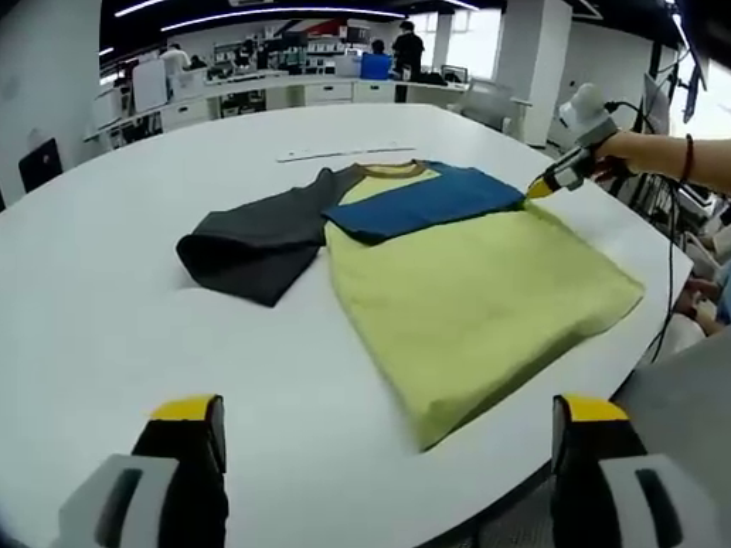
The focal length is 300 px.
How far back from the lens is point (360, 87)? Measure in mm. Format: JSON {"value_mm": 2153}
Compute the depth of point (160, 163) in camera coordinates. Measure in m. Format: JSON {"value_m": 0.547}
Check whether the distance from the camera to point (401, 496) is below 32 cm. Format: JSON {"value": true}
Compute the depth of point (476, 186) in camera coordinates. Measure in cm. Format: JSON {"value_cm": 45.6}
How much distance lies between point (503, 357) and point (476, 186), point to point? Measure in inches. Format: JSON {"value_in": 13.2}
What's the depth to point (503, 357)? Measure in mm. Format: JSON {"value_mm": 208}
